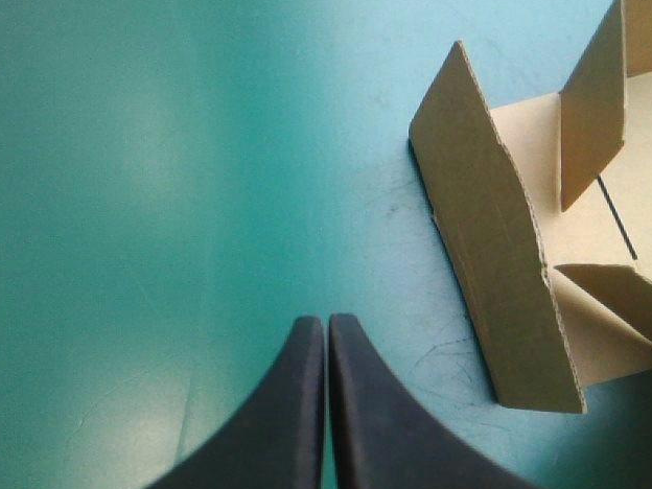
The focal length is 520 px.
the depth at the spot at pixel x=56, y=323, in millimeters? The depth of the spot at pixel x=56, y=323 is 329 millimeters.
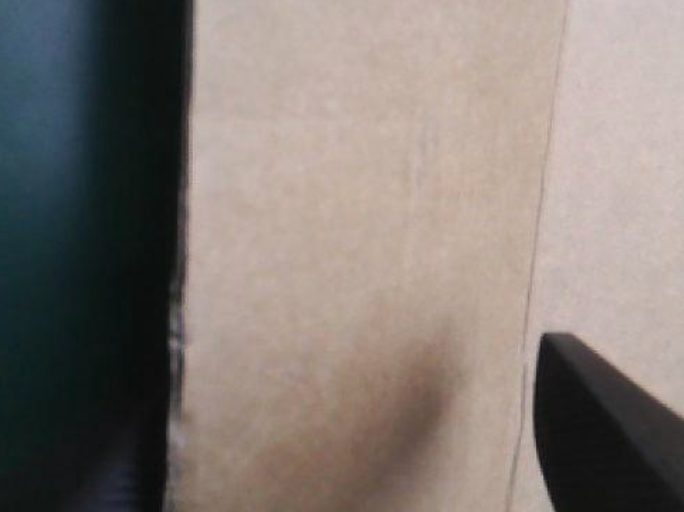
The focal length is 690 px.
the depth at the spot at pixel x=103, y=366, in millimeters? The depth of the spot at pixel x=103, y=366 is 112 millimeters.
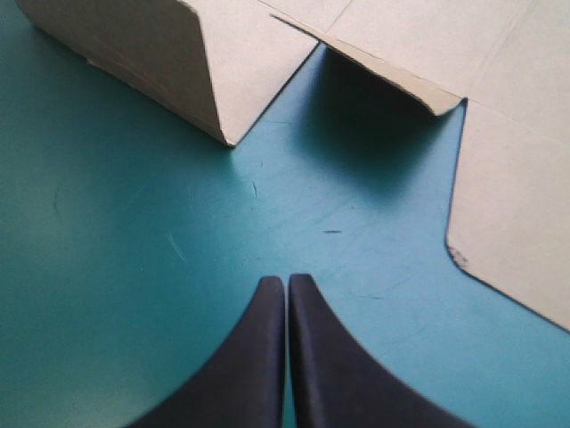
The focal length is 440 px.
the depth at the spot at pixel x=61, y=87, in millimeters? The depth of the spot at pixel x=61, y=87 is 280 millimeters.
